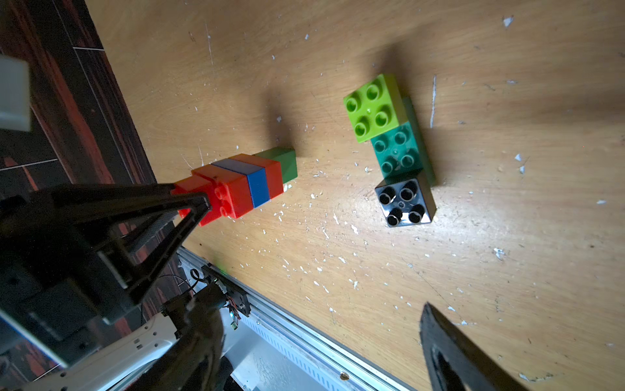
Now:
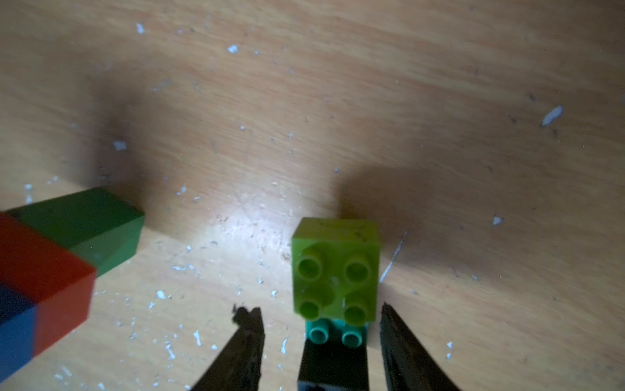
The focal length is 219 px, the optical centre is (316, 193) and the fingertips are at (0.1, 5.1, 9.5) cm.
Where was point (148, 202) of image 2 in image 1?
[294, 143]
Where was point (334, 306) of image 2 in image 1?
[373, 126]
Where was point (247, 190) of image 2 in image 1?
[333, 108]
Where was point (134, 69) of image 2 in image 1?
[275, 77]
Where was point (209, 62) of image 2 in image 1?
[299, 51]
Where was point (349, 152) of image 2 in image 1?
[377, 48]
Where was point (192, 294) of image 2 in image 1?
[326, 190]
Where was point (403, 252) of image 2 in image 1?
[438, 95]
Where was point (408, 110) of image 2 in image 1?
out of view
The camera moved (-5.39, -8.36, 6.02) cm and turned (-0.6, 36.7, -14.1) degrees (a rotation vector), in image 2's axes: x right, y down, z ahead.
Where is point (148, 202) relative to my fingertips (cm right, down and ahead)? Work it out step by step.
Match in image 1: (294, 143)
Lens distortion: small
Without the rotation = (294, 143) rotated by (0.6, -36.7, 14.1) degrees = (138, 98)
Shift in y = 98 − 202 = -104 px
Pixels from centre = 98 − 193 = -95 px
Depth = (focal length × move down − pixels from centre × move ahead) / shift = (219 × (-8.36) − (-95) × 6.02) / (-104) = (-1830.84 − (-571.9)) / (-104) = -1258.94 / (-104) = 12.1 cm
Right of the camera = (x − centre x) × depth / focal length = (148 − 316) × 12.1 / 219 = -9.3 cm
Down from the camera = (y − centre y) × depth / focal length = (202 − 193) × 12.1 / 219 = 0.5 cm
Offset = (right, down, depth) − fingertips = (-9.3, 0.5, 12.1) − (0.1, 5.1, 9.5) = (-9.4, -4.6, 2.6) cm
Would the fingertips close on that exact spot? no
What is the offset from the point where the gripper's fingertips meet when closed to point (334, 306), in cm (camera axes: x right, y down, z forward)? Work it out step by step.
Match in image 1: (373, 126)
Lens distortion: small, but non-square pixels can throw off triangulation
Depth ≈ 8.1 cm
Right of the camera ≈ 0.7 cm
Down from the camera ≈ 3.9 cm
Offset = (right, down, depth) − fingertips = (0.7, 3.9, 8.1) − (0.1, 5.1, 9.5) = (0.6, -1.2, -1.4) cm
Would the fingertips close on that exact spot? maybe
